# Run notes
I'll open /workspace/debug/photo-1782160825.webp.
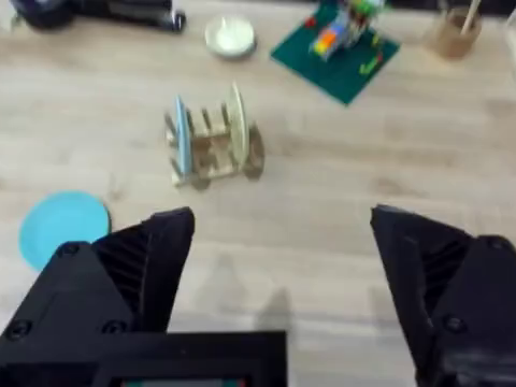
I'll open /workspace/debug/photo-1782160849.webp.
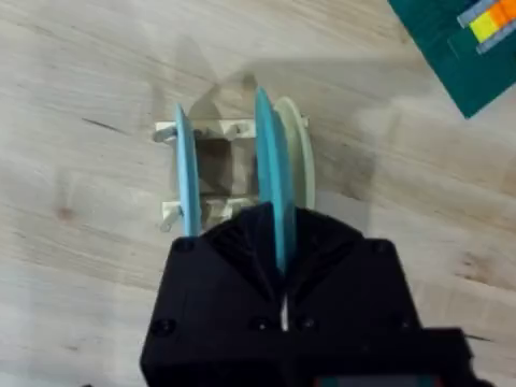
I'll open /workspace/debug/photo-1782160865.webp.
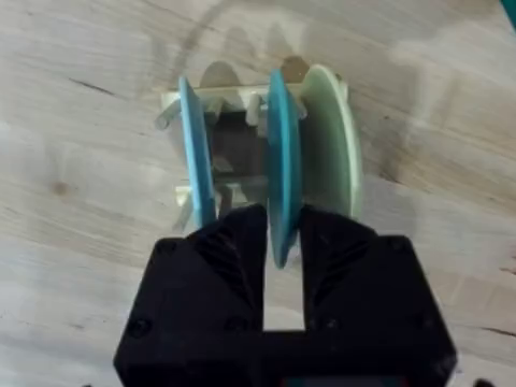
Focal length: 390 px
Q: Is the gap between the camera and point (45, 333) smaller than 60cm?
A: Yes
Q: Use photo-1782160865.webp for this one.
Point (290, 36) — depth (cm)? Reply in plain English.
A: 26.6cm, roughly.
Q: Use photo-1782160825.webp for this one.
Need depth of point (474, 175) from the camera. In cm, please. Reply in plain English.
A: It's about 55.4cm away.
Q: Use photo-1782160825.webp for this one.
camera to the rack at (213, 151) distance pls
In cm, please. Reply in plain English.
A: 58.3cm from the camera.
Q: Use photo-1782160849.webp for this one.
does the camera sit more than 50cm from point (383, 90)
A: No
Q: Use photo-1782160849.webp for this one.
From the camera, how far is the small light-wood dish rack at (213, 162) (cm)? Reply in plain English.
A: That's 34.8cm.
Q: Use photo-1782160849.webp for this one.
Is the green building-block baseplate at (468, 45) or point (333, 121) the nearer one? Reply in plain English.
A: That would be the green building-block baseplate at (468, 45).
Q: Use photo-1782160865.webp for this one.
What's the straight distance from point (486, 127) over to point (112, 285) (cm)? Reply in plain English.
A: They're about 32.5cm apart.
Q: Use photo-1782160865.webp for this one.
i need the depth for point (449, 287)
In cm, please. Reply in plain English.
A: It's 33.6cm away.
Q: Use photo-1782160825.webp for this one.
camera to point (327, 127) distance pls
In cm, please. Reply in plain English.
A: Approximately 59.3cm.
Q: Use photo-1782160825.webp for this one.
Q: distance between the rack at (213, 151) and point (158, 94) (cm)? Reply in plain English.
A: approx 13.7cm
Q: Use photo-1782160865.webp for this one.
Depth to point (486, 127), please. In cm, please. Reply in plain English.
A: Close to 28.4cm.
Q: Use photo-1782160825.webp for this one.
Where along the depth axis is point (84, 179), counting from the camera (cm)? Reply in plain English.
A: I'd say 57.2cm.
